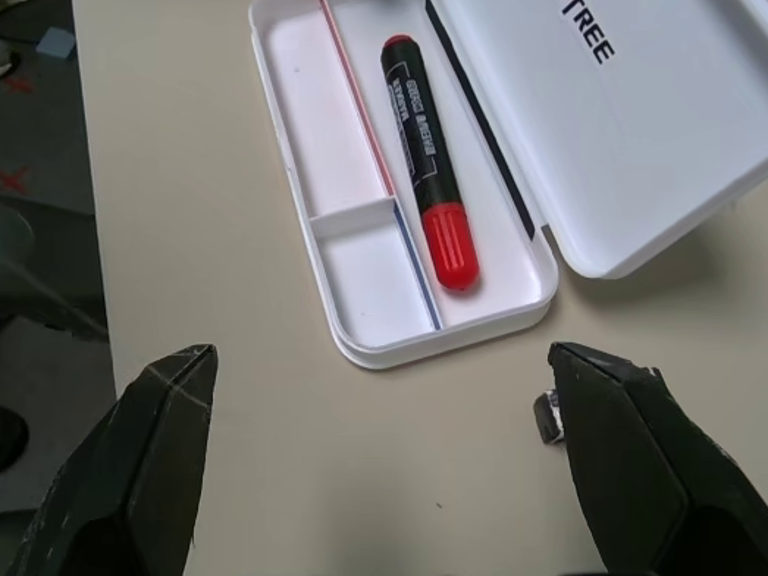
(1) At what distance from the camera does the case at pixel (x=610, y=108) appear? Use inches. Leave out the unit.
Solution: 7.7
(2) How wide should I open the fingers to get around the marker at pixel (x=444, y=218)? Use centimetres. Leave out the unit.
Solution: 1.6
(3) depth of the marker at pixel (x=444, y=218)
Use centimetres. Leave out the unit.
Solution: 22.1
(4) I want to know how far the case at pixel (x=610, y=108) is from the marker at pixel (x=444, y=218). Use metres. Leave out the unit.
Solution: 0.067
